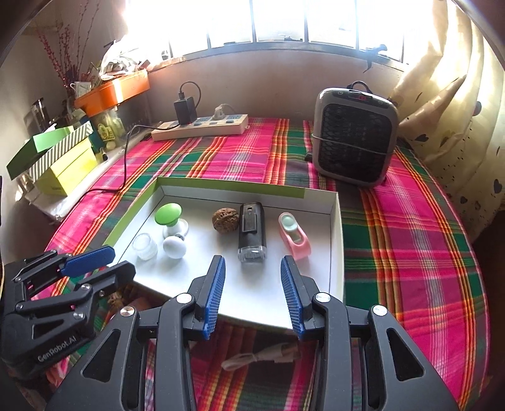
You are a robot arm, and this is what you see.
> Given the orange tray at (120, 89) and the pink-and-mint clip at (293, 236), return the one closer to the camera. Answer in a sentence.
The nearer one is the pink-and-mint clip.
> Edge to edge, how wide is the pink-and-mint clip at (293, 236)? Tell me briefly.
About 2.1 cm.
